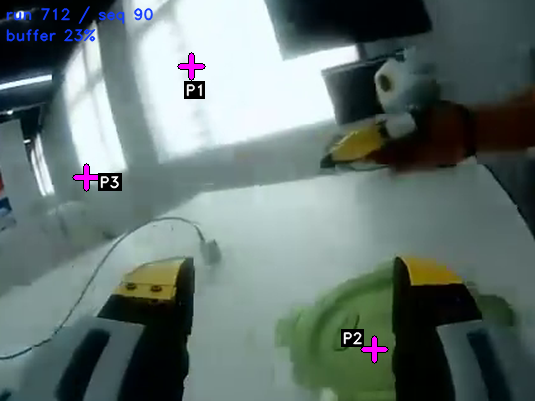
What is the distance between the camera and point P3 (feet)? 10.5 feet
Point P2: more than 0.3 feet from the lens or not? Yes
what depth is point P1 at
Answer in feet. 5.4 feet
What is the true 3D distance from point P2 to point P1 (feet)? 6.2 feet
